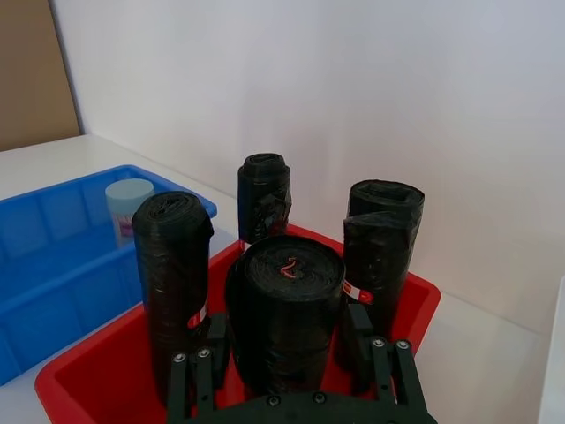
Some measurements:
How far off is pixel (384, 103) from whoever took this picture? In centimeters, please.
roughly 35.2 centimeters

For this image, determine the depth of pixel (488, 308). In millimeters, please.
roughly 365 millimeters

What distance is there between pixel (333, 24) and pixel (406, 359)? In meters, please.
roughly 0.332 meters

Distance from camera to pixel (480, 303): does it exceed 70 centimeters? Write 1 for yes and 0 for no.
0

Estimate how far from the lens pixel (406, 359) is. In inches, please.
roughly 5.3 inches

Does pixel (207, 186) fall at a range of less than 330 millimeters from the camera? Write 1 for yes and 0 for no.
0

